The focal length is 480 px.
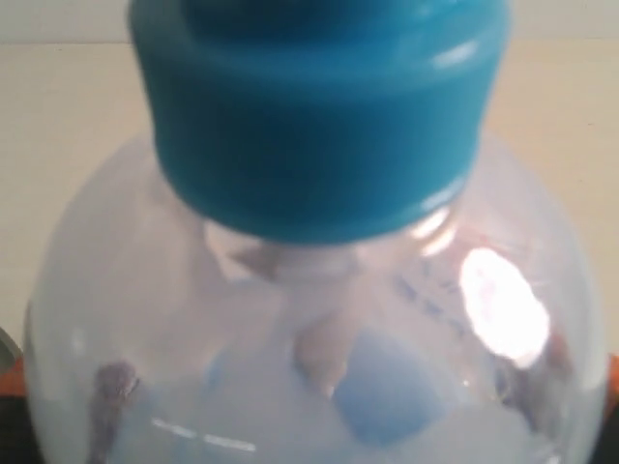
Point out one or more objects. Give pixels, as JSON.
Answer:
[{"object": "bottle", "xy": [309, 320]}]

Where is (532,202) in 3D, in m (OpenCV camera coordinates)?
(0.149, -0.008, 0.319)

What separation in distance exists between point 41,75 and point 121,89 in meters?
0.073

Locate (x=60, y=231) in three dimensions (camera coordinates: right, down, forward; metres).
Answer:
(-0.151, 0.011, 0.293)

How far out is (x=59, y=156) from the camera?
339mm

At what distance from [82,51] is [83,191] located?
0.607ft

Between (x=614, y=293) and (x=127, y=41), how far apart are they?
1.430 ft

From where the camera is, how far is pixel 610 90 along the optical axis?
0.411 meters

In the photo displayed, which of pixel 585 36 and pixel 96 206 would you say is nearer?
pixel 96 206

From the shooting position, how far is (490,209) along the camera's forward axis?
31.5 cm

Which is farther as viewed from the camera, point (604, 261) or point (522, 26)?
point (522, 26)

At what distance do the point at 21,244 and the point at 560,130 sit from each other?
15.10 inches

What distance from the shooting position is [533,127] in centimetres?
37.4

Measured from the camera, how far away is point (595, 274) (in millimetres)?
279

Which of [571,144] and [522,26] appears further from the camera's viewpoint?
[522,26]

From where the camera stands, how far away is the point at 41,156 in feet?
1.112

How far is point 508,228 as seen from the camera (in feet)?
0.994

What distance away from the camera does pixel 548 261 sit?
0.285 metres
